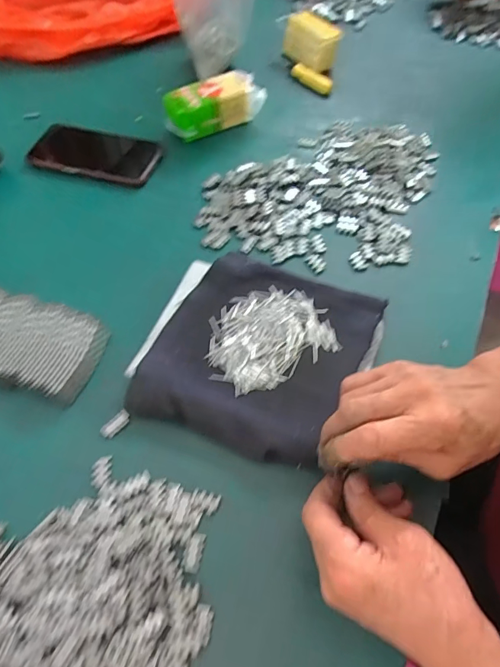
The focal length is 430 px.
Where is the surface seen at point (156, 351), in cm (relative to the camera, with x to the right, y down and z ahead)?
(-8.3, 1.6, 38.3)

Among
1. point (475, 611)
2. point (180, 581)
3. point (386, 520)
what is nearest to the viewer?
point (475, 611)

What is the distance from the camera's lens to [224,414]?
35.4cm

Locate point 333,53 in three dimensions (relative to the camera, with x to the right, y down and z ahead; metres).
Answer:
(0.113, -0.377, 0.581)

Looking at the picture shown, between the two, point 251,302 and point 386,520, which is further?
point 251,302

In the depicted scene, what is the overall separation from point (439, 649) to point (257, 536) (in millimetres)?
132

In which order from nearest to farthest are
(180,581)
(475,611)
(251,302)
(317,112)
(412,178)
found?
(475,611) → (180,581) → (251,302) → (412,178) → (317,112)

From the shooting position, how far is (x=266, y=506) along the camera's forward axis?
33.0 centimetres

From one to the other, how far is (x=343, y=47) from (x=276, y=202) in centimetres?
30.1

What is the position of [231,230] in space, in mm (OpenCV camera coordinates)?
(-20, -112, 471)

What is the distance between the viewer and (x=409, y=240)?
0.45 m

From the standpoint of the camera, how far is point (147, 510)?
328mm

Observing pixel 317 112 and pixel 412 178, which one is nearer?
pixel 412 178

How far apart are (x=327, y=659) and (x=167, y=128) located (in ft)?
1.83

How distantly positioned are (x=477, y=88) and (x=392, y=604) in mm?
622

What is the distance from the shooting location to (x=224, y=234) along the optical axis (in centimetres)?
46.9

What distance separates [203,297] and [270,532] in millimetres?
210

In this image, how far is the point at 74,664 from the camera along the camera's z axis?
27.0 centimetres

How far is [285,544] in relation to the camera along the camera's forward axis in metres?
0.32

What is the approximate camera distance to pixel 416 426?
26.1cm

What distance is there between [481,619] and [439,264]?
1.028 ft

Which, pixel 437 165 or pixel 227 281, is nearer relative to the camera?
pixel 227 281

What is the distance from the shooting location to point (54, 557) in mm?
306
